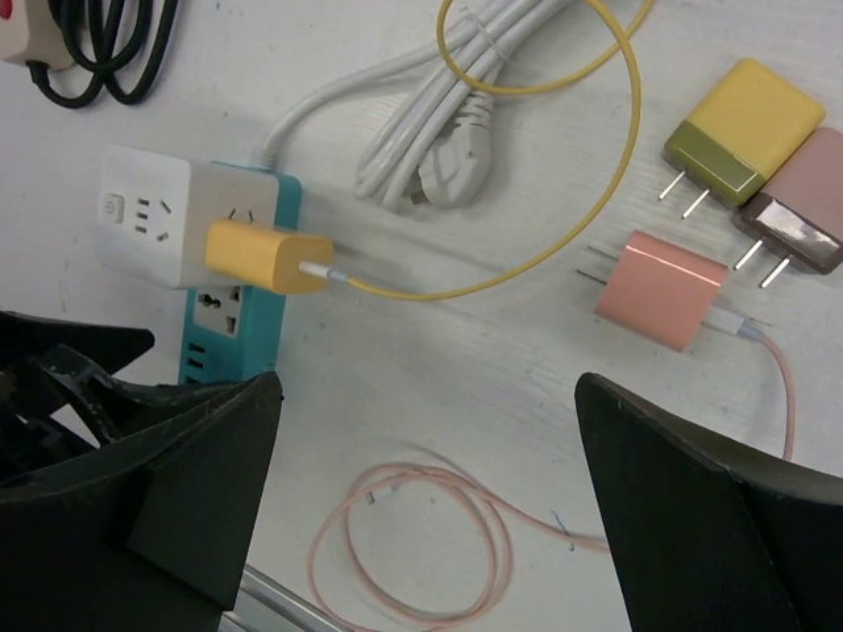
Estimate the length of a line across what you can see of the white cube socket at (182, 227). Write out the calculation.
True span: about 5.7 cm
Opposite edges: (172, 287), (194, 161)
Span in the image = sqrt((194 - 172)^2 + (287 - 161)^2) = 128 px
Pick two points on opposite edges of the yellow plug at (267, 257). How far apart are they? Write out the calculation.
True span: about 2.7 cm
Opposite edges: (262, 287), (273, 228)
Span in the image = sqrt((273 - 262)^2 + (287 - 228)^2) = 60 px
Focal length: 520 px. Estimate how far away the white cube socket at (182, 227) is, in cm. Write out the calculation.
Distance = focal length * true span / span in the image = 520 * 5.7 / 128 = 23.2 cm
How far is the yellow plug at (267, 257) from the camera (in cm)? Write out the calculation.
Distance = focal length * true span / span in the image = 520 * 2.7 / 60 = 23.4 cm
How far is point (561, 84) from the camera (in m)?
0.247
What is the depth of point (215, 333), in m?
0.308
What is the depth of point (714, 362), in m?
0.241
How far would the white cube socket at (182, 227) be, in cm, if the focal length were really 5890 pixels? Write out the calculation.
Distance = focal length * true span / span in the image = 5890 * 5.7 / 128 = 262.3 cm
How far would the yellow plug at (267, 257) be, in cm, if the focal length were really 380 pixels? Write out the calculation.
Distance = focal length * true span / span in the image = 380 * 2.7 / 60 = 17.1 cm
